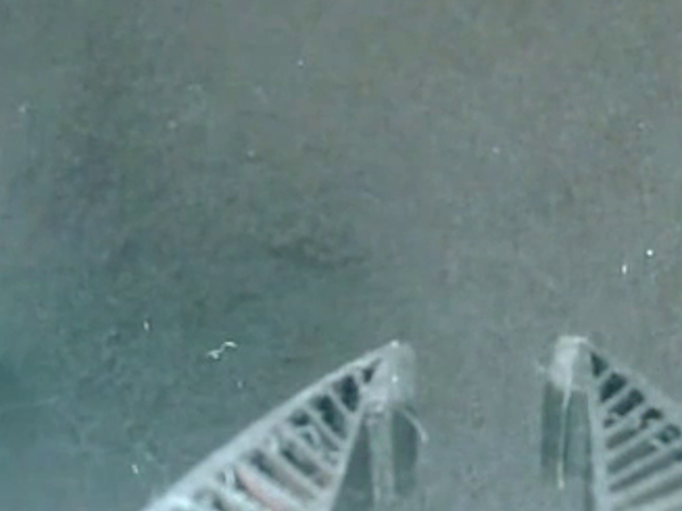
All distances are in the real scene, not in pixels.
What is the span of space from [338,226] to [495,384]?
0.053 metres

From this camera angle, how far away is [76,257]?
244mm

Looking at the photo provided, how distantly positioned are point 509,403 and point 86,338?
104 mm

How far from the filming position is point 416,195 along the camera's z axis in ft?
0.733

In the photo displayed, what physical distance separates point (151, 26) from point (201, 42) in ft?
0.048

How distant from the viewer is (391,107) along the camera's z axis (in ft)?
0.750

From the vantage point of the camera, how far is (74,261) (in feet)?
0.801

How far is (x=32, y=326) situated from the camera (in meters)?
0.244

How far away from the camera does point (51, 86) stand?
10.03 inches

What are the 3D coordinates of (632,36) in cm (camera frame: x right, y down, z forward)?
(6.9, -5.2, 21.6)

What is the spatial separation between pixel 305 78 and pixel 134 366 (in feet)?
0.265

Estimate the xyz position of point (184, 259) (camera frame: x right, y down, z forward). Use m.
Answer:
(-0.037, 0.001, 0.236)

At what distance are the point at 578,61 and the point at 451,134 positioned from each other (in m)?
0.035

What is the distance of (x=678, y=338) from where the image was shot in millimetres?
200

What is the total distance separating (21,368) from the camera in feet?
0.798

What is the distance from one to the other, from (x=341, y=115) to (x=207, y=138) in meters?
0.034

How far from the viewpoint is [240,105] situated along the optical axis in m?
0.239

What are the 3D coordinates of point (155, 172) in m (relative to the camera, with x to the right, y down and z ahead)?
(-0.045, -0.021, 0.242)
